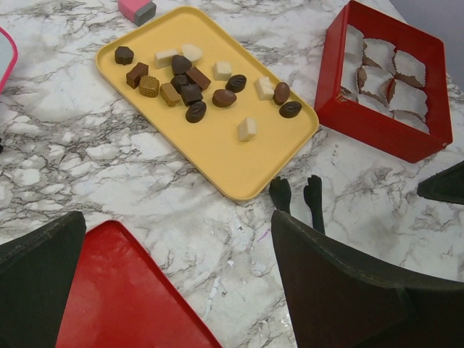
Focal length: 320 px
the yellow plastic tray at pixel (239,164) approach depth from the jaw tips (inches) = 9
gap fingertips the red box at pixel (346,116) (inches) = 17
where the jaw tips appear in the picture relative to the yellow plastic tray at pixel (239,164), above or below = below
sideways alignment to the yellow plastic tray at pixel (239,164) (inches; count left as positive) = -3
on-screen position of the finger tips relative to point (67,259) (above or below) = above
